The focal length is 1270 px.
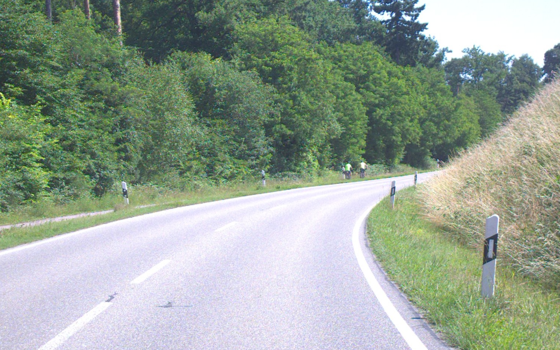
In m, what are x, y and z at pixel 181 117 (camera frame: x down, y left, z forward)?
(-3.19, 5.45, 70.70)

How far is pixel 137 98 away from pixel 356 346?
183 feet

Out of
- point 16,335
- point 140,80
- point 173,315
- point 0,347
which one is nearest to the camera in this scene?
point 0,347

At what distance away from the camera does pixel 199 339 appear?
11.0 m

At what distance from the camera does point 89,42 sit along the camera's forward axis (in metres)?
60.6

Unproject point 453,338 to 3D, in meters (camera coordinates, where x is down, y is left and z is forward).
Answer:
(1.43, -1.53, 11.26)

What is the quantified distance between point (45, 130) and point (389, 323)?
39.6 metres

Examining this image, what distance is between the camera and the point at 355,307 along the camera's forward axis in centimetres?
1359

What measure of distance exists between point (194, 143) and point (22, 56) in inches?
721

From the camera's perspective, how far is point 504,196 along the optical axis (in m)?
25.5

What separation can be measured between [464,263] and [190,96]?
5395cm

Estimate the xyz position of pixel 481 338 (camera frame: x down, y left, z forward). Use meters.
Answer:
(1.32, -1.64, 10.39)

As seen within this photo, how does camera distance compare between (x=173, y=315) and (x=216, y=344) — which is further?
(x=173, y=315)

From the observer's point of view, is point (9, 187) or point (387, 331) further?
point (9, 187)

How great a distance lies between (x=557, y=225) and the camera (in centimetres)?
1974

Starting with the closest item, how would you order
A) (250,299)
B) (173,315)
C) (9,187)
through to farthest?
(173,315) < (250,299) < (9,187)

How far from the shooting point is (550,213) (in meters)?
19.0

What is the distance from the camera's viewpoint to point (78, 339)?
36.2 ft

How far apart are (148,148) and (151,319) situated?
54.3 metres

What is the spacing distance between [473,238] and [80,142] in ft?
111

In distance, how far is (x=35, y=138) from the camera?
164 ft

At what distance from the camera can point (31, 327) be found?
1172 centimetres
